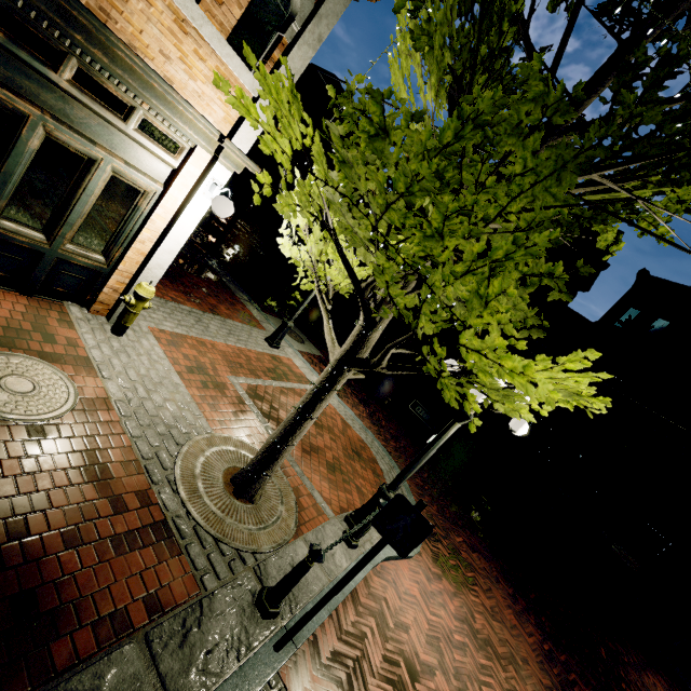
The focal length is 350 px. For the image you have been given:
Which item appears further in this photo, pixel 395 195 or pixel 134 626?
pixel 134 626

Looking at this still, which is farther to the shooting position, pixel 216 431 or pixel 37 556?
pixel 216 431

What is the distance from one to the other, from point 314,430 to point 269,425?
1.39m

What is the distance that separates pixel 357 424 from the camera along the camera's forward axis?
32.1 ft

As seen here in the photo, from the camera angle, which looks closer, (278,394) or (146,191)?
(146,191)

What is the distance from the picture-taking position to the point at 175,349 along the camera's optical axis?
632 cm

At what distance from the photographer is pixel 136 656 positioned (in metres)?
2.53

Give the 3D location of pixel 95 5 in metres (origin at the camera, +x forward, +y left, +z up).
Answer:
(3.42, 2.47, 3.36)

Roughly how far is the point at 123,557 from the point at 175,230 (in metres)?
4.29

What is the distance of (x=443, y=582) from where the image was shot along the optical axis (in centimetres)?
640

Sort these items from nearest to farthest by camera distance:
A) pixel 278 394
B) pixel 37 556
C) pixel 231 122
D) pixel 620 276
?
pixel 37 556 → pixel 231 122 → pixel 278 394 → pixel 620 276

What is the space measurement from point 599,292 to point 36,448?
97.6 m

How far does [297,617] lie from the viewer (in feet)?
12.0

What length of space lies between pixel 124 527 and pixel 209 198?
14.6 ft

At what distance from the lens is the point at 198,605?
10.1 ft

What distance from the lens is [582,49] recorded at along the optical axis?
249 ft

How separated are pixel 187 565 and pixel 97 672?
3.34ft

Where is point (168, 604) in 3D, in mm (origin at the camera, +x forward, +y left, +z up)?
(2969, 1517, -2222)

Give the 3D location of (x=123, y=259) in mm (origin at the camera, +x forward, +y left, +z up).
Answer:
(5199, 3339, 1292)

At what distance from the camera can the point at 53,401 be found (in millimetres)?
3711

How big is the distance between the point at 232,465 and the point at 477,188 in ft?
14.6

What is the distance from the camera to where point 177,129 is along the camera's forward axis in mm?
4598

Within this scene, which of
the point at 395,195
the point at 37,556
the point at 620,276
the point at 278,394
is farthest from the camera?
the point at 620,276
